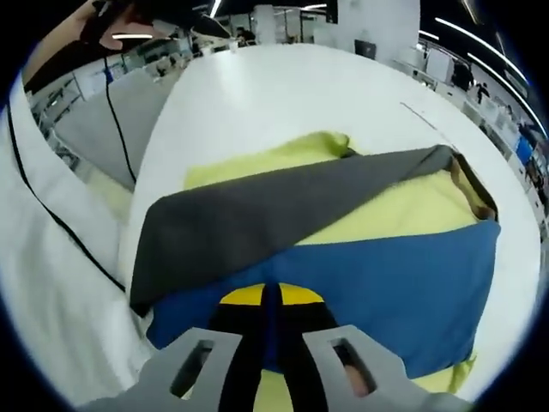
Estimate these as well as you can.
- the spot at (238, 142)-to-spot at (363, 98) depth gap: 0.084 metres
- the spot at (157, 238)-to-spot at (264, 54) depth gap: 0.623 metres
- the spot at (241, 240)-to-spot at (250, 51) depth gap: 0.797 metres
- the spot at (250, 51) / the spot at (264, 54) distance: 0.326 metres
